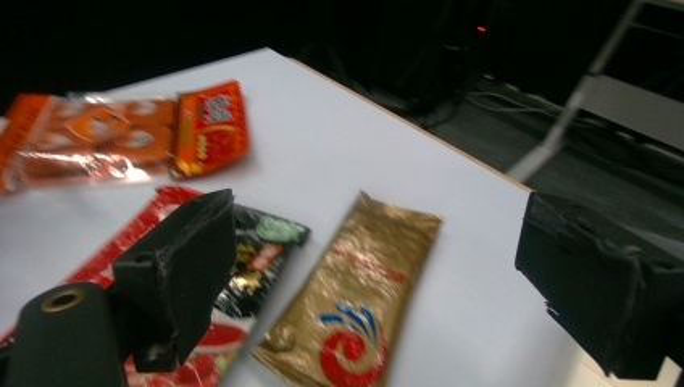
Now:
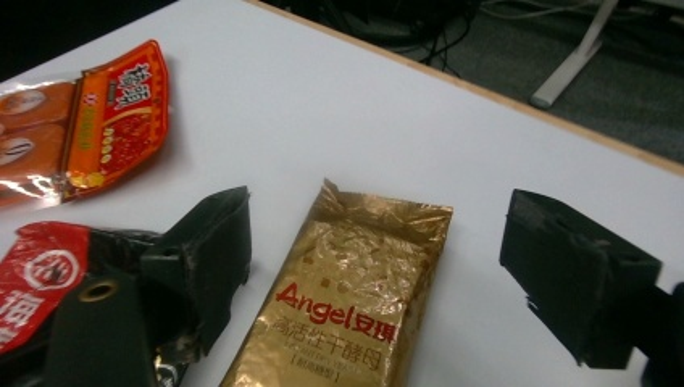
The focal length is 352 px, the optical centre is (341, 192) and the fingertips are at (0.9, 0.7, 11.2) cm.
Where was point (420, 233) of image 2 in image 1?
[421, 230]
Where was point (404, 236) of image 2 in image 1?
[412, 230]
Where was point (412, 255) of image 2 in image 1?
[416, 240]
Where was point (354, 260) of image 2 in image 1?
[380, 237]
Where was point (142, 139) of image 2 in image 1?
[229, 147]
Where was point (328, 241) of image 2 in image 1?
[363, 224]
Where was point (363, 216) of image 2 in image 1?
[384, 216]
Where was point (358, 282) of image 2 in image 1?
[383, 249]
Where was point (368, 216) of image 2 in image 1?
[387, 217]
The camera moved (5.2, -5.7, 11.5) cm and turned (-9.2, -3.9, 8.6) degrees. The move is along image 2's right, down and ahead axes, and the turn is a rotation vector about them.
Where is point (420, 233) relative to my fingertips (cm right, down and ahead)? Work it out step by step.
Same point in image 1: (421, 230)
Lens distortion: small
With the camera's turn undone = (421, 230) rotated by (9.2, 3.9, -8.6) degrees = (447, 159)
Disparity in y = 159 - 233 = -74 px
Pixels from centre = 159 - 192 = -33 px
Depth = (focal length * move down - pixels from centre * move ahead) / disparity = (352 * (-5.7) - (-33) * 11.5) / (-74) = (-2006.4 - (-379.5)) / (-74) = -1626.9 / (-74) = 22.0 cm
Right of the camera = (x - centre x) * depth / focal length = (420 - 341) * 22.0 / 352 = 4.9 cm
Down from the camera = (y - centre y) * depth / focal length = (233 - 192) * 22.0 / 352 = 2.6 cm
From the fingertips = (right, down, depth) - fingertips = (4.9, 2.6, 22.0) - (0.9, 0.7, 11.2) = (4.0, 1.9, 10.8) cm
Between the fingers? no
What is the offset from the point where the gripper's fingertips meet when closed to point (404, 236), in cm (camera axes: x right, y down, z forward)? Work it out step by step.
Same point in image 1: (412, 230)
Lens distortion: small
With the camera's turn undone = (412, 230) rotated by (9.2, 3.9, -8.6) degrees = (438, 161)
Disparity in y = 161 - 236 = -75 px
Pixels from centre = 161 - 192 = -31 px
Depth = (focal length * move down - pixels from centre * move ahead) / disparity = (352 * (-5.7) - (-31) * 11.5) / (-75) = (-2006.4 - (-356.5)) / (-75) = -1649.9 / (-75) = 22.0 cm
Right of the camera = (x - centre x) * depth / focal length = (404 - 341) * 22.0 / 352 = 3.9 cm
Down from the camera = (y - centre y) * depth / focal length = (236 - 192) * 22.0 / 352 = 2.8 cm
From the fingertips = (right, down, depth) - fingertips = (3.9, 2.8, 22.0) - (0.9, 0.7, 11.2) = (3.0, 2.1, 10.8) cm
Between the fingers? no
